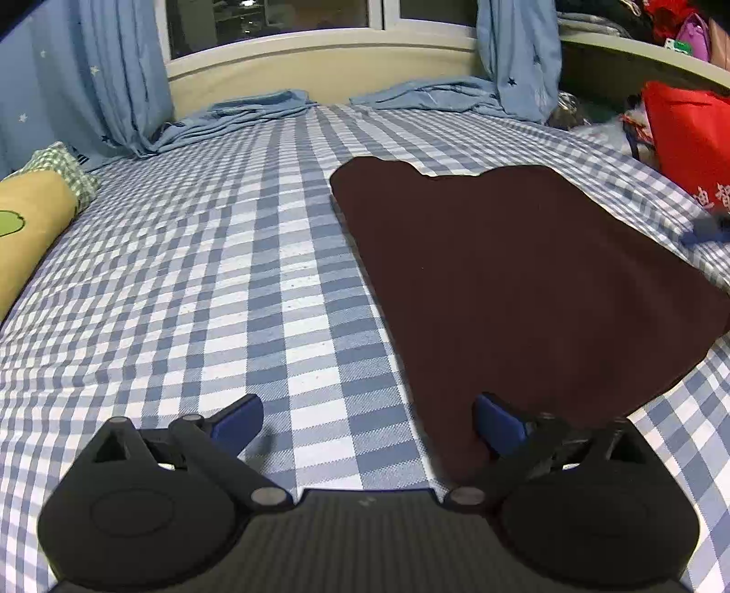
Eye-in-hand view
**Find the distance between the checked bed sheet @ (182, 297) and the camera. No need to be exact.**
27 cm.

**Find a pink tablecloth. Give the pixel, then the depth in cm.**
Not in view.

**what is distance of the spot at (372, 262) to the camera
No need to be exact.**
26 cm.

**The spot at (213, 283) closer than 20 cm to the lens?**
No.

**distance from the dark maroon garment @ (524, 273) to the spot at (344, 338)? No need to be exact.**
15 cm.

